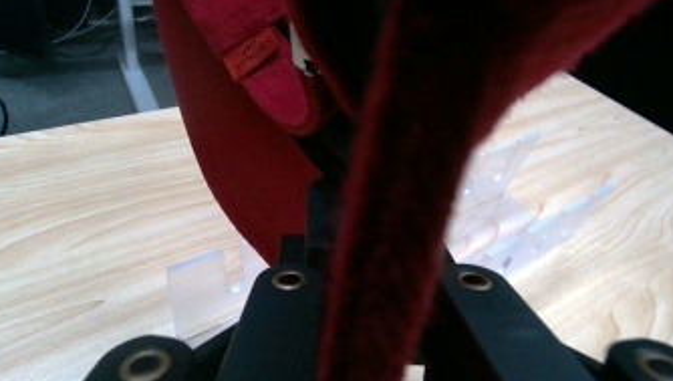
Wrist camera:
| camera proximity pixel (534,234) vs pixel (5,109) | pixel (534,234) |
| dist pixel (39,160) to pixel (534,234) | 35.0 centimetres |
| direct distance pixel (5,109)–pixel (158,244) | 143.4 centimetres |
